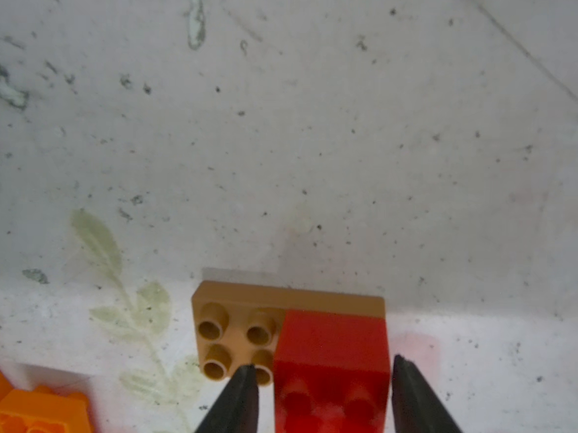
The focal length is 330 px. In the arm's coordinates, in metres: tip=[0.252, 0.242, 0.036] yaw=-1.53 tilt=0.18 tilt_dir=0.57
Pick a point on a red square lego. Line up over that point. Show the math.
Red square lego: pixel (332, 364)
Spot straight below the gripper: (324, 382)
Error right in the image ≈ 0.002 m
Error up in the image ≈ 0.009 m
Image right, in the arm's axes = (cos(yaw), sin(yaw)) = (cos(-1.53), sin(-1.53)) = (0.041, -0.999)
Image up, in the arm's axes = (-sin(yaw), cos(yaw)) = (0.999, 0.041)
Move = error right × image right + error up × image up = 0.002 × (0.041, -0.999) + 0.009 × (0.999, 0.041) = (0.009, -0.002) m
New position = tip + move = (0.252, 0.242) + (0.009, -0.002) = (0.261, 0.240) m
Length of the move = √(0.009² + (-0.002)²) = 0.009 m
Already lined up (within 0.02 m)? 0.009 < 0.02, so yes
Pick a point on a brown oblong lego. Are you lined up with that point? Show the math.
Brown oblong lego: pixel (242, 329)
Spot straight below the gripper: (324, 382)
Error right in the image ≈ -0.028 m
Error up in the image ≈ 0.004 m
Image right, in the arm's axes = (cos(yaw), sin(yaw)) = (cos(-1.53), sin(-1.53)) = (0.041, -0.999)
Image up, in the arm's axes = (-sin(yaw), cos(yaw)) = (0.999, 0.041)
Move = error right × image right + error up × image up = -0.028 × (0.041, -0.999) + 0.004 × (0.999, 0.041) = (0.003, 0.028) m
New position = tip + move = (0.252, 0.242) + (0.003, 0.028) = (0.255, 0.270) m
Length of the move = √(0.003² + 0.028²) = 0.028 m
Lined up (within 0.02 m)? 0.028 ≥ 0.02, so no
